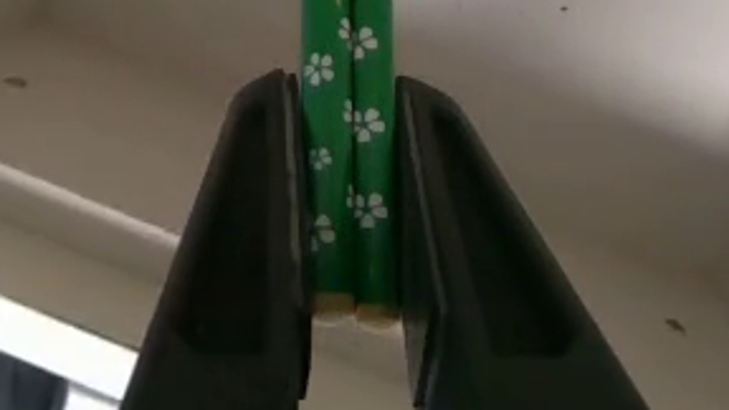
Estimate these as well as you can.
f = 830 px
> What distance separates pixel (6, 11) from the camera in cm?
Somewhere near 31.8 cm.
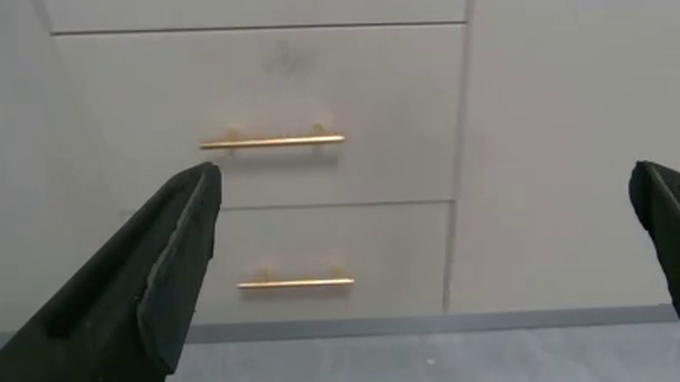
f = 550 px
> What distance separates pixel (589, 366) from the camera in cm?
Somewhere near 78.2 cm.
